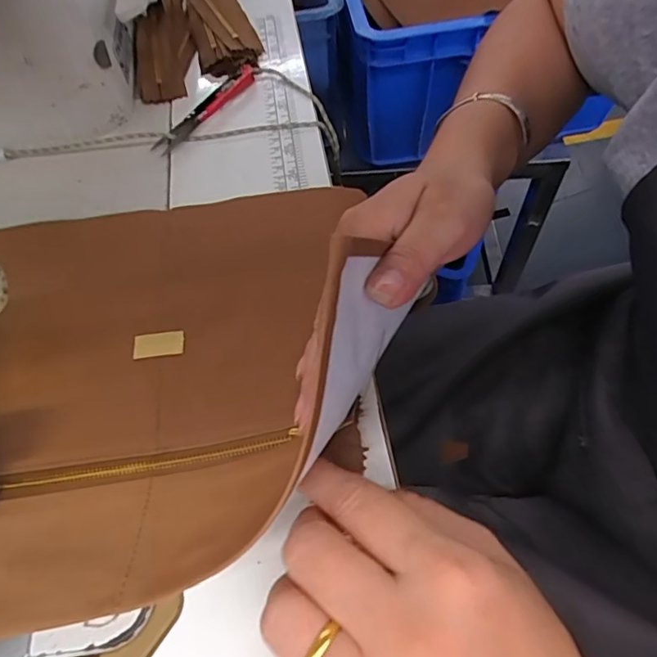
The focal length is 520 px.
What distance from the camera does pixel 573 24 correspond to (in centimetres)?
32.7

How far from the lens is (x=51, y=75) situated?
33.2 cm

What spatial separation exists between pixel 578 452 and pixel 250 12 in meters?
0.446

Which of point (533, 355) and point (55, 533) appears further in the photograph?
point (533, 355)

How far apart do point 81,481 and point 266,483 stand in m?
0.098

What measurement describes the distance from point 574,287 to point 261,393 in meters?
0.311

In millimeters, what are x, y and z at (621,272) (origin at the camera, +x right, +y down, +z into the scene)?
(245, -48, 444)

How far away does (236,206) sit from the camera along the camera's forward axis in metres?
0.338

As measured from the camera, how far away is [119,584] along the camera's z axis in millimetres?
211

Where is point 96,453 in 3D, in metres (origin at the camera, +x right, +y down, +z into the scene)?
(-0.116, 0.062, 0.259)

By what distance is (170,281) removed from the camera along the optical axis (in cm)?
30.9

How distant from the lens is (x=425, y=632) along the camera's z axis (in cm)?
15.8

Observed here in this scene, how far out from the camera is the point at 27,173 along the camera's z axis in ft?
1.225

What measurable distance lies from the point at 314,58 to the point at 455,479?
1.642 ft

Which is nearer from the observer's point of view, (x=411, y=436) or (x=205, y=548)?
(x=205, y=548)

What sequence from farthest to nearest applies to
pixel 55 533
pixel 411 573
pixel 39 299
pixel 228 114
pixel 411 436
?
pixel 411 436 → pixel 228 114 → pixel 39 299 → pixel 55 533 → pixel 411 573

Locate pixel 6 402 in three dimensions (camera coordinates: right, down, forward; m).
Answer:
(-0.172, 0.039, 0.273)

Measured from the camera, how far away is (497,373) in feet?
1.460

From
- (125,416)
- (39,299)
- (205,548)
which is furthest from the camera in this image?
(39,299)

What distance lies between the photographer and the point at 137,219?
1.101ft

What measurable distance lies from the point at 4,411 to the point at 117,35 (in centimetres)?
29.1

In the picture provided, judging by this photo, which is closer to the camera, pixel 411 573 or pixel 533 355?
pixel 411 573

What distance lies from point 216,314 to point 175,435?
7.3cm
